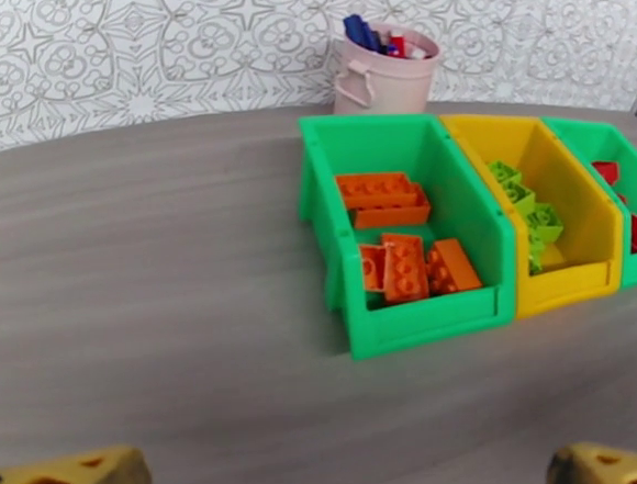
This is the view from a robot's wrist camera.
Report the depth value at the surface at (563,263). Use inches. roughly 14.8 inches
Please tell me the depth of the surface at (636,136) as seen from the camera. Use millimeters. roughly 602 millimeters
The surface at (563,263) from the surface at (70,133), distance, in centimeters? roughly 54.7 centimeters
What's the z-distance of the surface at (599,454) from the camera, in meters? roughly 0.075 meters
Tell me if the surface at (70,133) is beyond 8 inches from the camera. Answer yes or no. yes
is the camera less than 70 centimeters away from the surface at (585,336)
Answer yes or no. yes
